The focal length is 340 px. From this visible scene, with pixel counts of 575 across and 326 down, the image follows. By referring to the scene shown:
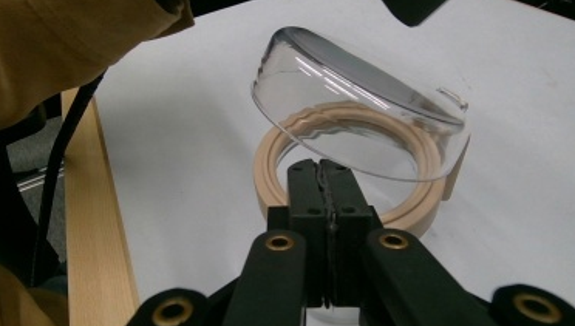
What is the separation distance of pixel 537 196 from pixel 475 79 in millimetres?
139

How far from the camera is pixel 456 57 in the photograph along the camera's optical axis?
34.7 centimetres

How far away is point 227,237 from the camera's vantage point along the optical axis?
0.228 m

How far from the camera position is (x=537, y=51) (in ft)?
1.119

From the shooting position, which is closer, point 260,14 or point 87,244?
point 87,244

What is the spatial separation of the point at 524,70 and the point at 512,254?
0.690 feet

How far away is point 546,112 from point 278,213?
0.979 ft

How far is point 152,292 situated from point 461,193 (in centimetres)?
21.4

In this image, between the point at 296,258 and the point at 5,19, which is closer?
the point at 296,258

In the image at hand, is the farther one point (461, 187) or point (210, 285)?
point (461, 187)

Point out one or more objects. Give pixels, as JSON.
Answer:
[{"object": "clear lid", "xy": [356, 121]}, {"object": "beige ring", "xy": [428, 156]}]

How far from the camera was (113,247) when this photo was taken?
0.234m

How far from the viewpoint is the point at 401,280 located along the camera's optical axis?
57 mm

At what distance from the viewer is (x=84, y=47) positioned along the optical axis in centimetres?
19.5

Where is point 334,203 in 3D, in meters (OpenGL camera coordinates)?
(0.011, -0.010, -0.080)

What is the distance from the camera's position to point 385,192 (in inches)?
9.59

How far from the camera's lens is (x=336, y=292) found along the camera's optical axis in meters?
0.075

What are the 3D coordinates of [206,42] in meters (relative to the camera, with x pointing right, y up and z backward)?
(-0.101, 0.150, -0.419)
